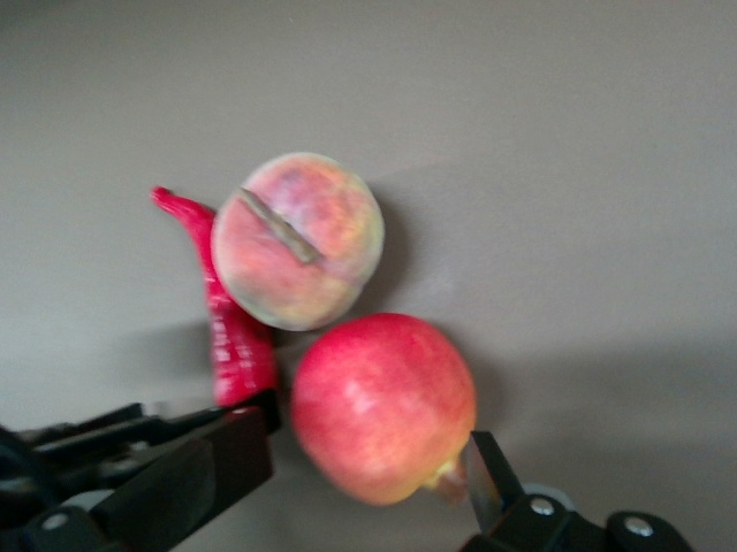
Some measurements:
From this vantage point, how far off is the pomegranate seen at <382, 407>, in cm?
17 cm
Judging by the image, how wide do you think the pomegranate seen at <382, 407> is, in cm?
7 cm
